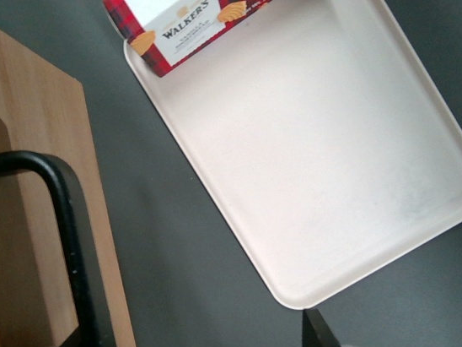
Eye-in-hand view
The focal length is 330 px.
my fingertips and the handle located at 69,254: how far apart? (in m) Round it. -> around 0.07 m
